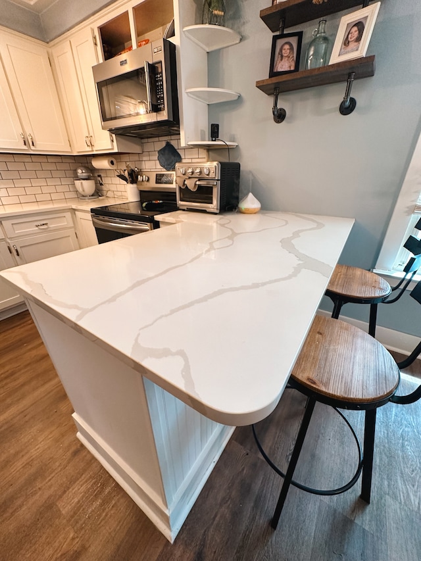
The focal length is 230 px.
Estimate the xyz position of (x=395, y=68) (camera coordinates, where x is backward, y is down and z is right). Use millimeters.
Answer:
(-1236, -1136, 993)

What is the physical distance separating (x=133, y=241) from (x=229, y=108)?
58.0 inches

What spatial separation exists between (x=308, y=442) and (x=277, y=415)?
186 mm

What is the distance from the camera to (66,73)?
2164mm

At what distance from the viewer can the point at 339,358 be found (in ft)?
2.49

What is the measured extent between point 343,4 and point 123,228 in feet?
6.16

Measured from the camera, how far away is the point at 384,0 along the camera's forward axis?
3.85ft

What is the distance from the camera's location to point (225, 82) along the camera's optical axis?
1.75m

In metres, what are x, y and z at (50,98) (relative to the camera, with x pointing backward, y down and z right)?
(-2.26, -1.78, -1.57)

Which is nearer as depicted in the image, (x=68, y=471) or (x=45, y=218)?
(x=68, y=471)

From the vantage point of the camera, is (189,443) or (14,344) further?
(14,344)

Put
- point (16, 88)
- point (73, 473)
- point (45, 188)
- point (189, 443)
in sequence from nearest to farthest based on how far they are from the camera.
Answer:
point (189, 443) → point (73, 473) → point (16, 88) → point (45, 188)

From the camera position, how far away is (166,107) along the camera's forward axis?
1.61 meters

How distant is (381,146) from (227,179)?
958 millimetres

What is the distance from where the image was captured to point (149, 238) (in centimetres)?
110

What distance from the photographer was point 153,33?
1.77 m

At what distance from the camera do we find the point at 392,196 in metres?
1.43

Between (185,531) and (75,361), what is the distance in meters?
0.78

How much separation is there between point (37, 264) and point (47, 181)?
7.97ft

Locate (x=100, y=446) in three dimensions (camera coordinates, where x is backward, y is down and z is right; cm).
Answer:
(-101, 73, -48)

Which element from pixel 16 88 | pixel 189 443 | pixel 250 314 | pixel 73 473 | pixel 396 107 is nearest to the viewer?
pixel 250 314

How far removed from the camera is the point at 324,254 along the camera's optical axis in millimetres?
889

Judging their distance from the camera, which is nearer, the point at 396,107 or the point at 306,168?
the point at 396,107
